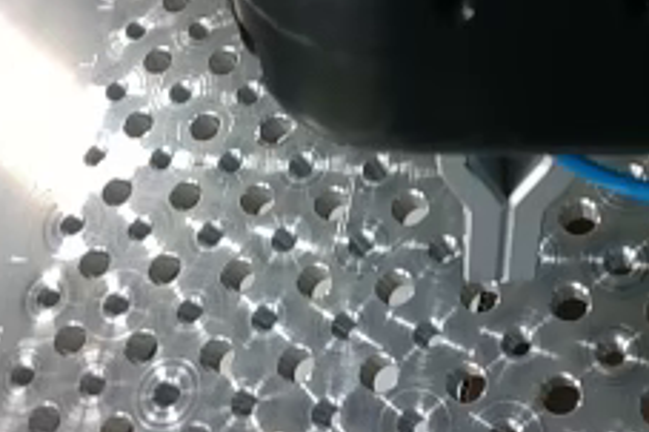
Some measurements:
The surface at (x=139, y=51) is 0.000 m above the table.
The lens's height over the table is 0.182 m.
